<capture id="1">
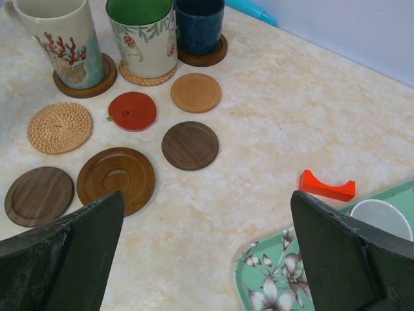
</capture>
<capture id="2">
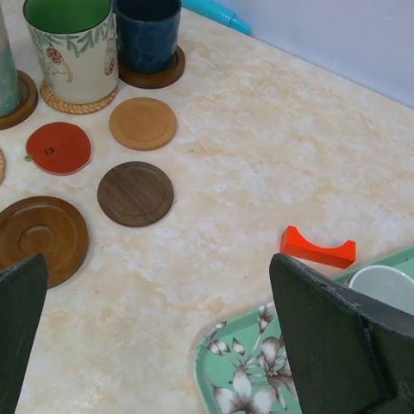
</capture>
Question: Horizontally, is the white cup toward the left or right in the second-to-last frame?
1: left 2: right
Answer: 2

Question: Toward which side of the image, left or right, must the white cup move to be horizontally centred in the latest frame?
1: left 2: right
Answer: 1

